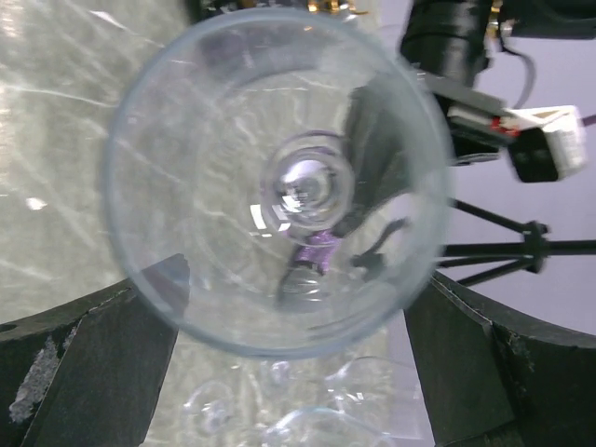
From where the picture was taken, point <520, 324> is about 8.0 centimeters away.
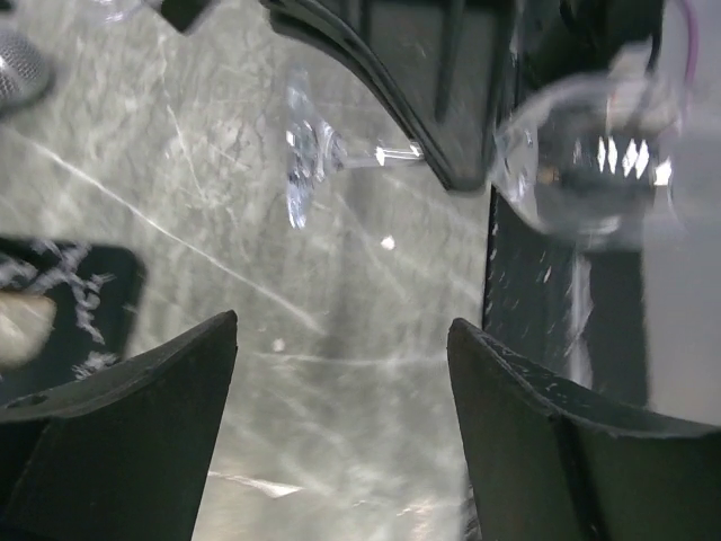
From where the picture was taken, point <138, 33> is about 37.4 centimeters away.
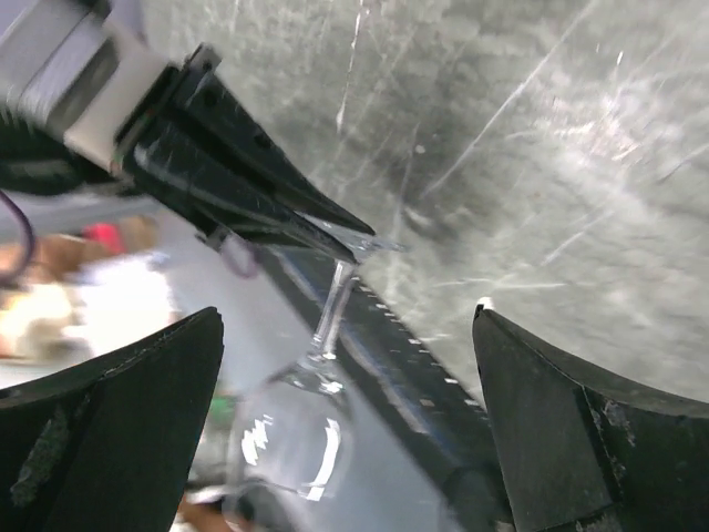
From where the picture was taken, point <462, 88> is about 24.3 centimeters away.
